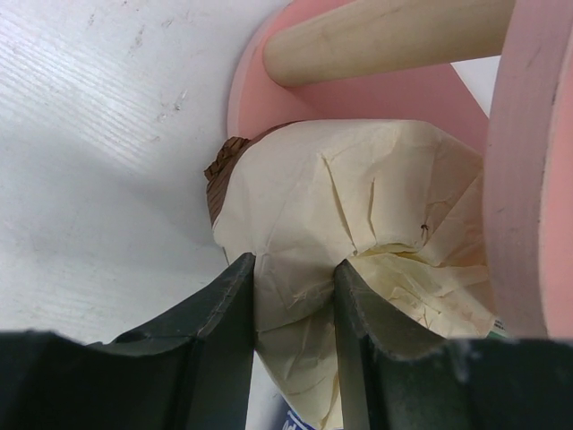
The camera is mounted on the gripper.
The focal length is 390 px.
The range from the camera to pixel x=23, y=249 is twenty centimetres.
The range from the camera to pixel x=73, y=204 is twenty-one centimetres.
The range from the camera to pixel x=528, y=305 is ten centimetres.
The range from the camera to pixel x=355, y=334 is eight centimetres.
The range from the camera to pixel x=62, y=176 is twenty-one centimetres.
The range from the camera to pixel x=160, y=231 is twenty-four centimetres.
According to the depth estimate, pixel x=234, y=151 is twenty-two centimetres from the camera.
